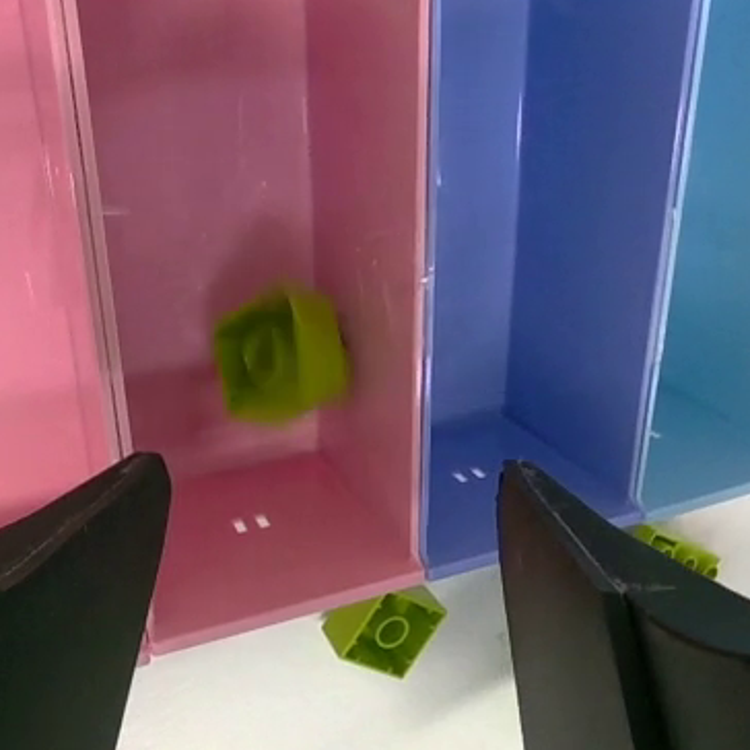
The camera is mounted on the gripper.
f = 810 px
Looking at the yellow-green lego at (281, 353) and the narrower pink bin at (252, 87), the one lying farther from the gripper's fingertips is the narrower pink bin.
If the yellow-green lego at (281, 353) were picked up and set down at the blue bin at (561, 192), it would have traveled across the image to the right.
